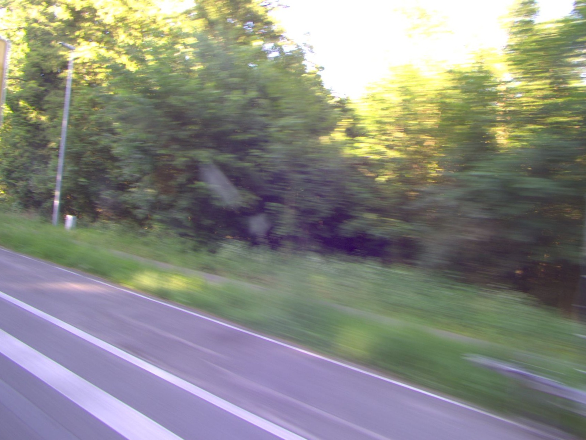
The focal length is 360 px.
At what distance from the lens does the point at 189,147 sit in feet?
43.3

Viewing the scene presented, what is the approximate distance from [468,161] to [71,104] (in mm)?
21491

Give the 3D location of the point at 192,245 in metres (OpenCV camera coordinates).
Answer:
(-3.95, 0.96, 14.27)

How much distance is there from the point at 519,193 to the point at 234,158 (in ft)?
28.0

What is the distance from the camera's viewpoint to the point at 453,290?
908cm

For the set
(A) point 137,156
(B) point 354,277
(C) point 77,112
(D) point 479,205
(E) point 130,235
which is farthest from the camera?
(C) point 77,112

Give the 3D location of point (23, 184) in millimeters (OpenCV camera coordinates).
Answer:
(-15257, -1914, 20927)

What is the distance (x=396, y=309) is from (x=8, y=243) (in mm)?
10812

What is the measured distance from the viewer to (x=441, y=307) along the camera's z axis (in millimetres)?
7541

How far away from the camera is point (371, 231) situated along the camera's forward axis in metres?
11.4

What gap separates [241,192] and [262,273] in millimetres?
3508

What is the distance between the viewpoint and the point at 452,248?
976 cm

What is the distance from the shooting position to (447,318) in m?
7.76

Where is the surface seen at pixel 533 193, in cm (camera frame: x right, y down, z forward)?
(484, -50, 717)

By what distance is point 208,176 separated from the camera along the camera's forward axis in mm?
13263

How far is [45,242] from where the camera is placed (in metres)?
10.3

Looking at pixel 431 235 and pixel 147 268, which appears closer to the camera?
pixel 147 268

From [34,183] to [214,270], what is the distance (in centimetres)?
1508

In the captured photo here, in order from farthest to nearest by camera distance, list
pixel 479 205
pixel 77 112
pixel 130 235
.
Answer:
pixel 77 112 → pixel 130 235 → pixel 479 205

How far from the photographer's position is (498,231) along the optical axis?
29.1 feet

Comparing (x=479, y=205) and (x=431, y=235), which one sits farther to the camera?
(x=431, y=235)

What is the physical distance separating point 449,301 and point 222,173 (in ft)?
28.0

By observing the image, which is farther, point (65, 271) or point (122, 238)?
point (122, 238)
